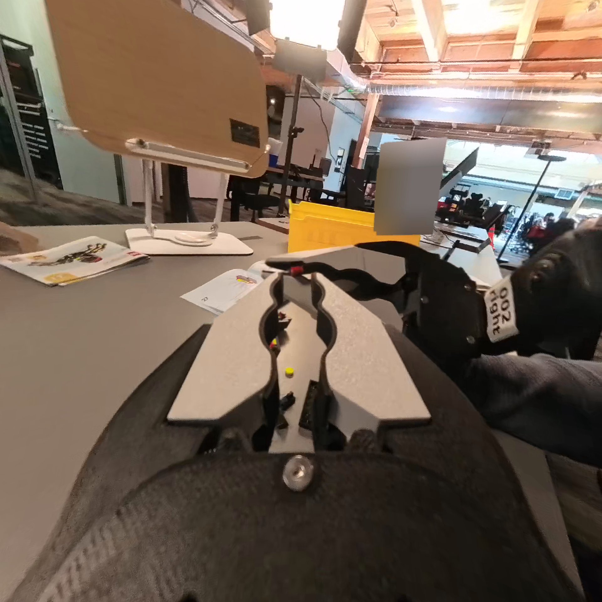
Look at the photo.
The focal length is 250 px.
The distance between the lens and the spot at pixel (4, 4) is 2.99 m.
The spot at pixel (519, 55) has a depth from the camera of 3.93 m.
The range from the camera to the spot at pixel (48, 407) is 0.17 m.
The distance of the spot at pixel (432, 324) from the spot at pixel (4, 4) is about 5.77 m.
